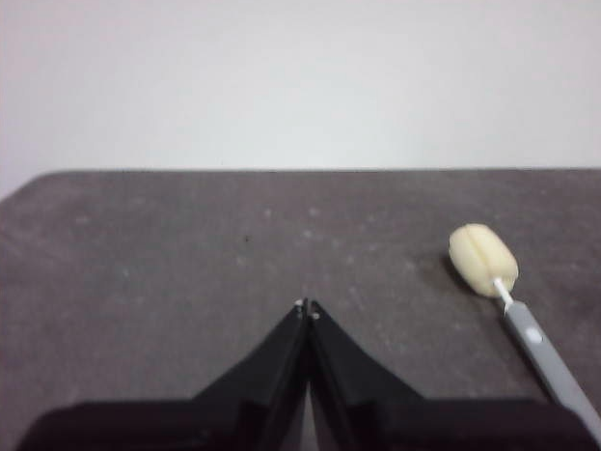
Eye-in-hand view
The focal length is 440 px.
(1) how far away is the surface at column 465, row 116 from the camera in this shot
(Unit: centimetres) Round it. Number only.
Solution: 76
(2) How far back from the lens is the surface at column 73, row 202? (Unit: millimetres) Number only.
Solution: 612
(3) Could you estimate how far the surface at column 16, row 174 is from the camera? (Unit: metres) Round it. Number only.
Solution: 0.73
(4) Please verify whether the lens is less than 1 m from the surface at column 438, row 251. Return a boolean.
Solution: True
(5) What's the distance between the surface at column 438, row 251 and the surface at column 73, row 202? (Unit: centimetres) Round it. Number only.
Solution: 49
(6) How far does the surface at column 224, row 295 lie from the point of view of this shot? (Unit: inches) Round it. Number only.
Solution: 17
